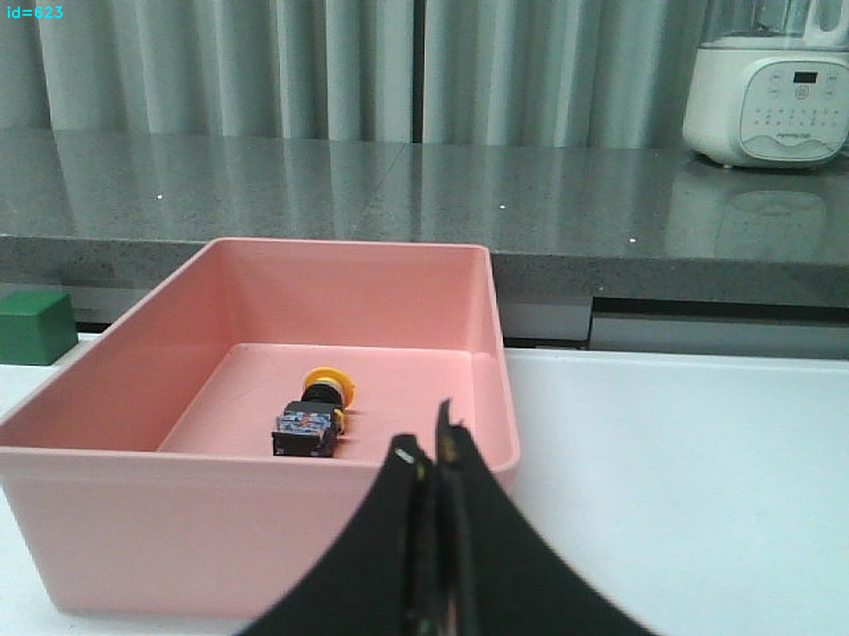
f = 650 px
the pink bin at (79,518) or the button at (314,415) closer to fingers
the pink bin
